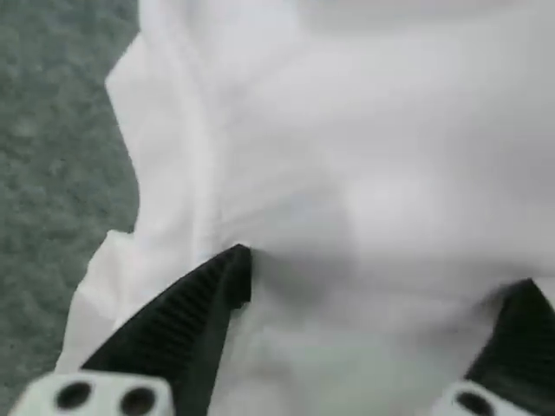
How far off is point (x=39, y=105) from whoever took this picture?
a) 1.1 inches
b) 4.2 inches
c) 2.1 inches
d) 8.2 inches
b
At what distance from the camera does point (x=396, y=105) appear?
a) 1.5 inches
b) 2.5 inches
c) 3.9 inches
c
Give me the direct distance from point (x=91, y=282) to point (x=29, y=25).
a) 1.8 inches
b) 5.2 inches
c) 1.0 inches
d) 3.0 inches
d
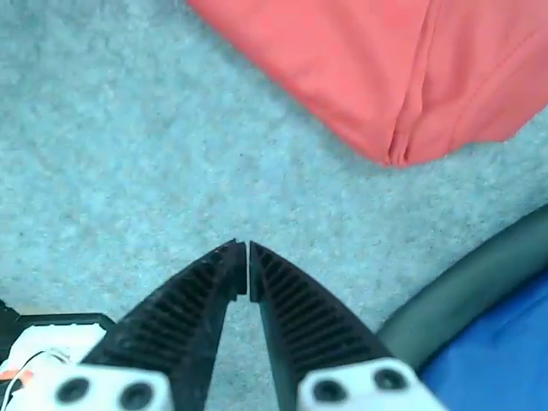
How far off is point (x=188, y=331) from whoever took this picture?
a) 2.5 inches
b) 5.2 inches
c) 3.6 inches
c
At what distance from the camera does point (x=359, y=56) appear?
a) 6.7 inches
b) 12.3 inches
a
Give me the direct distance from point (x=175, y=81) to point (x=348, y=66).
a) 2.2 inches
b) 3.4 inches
b
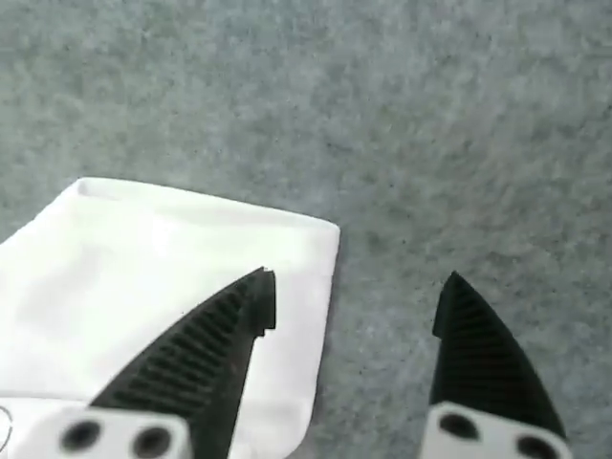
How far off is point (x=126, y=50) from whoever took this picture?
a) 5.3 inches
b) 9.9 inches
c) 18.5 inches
a
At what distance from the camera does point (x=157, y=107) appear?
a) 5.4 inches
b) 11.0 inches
a
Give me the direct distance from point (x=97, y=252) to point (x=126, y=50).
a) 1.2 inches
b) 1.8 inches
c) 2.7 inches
c
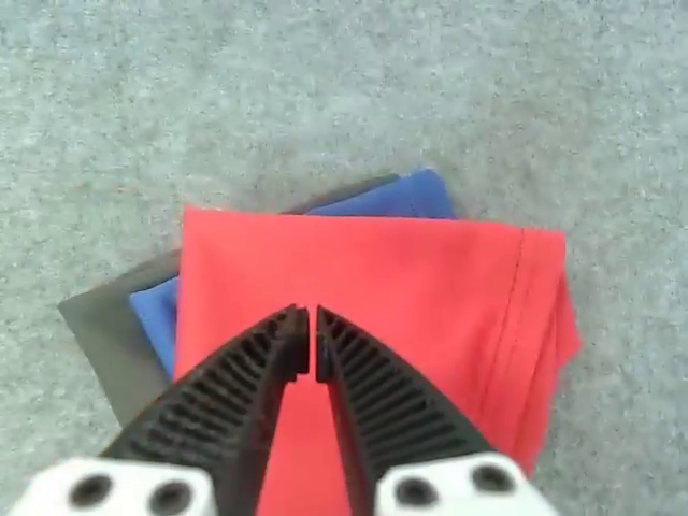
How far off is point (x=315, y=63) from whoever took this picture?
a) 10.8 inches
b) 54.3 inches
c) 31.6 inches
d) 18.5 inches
a
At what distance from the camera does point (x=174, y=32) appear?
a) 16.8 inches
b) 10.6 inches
b
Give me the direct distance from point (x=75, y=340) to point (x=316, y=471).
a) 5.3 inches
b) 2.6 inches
a
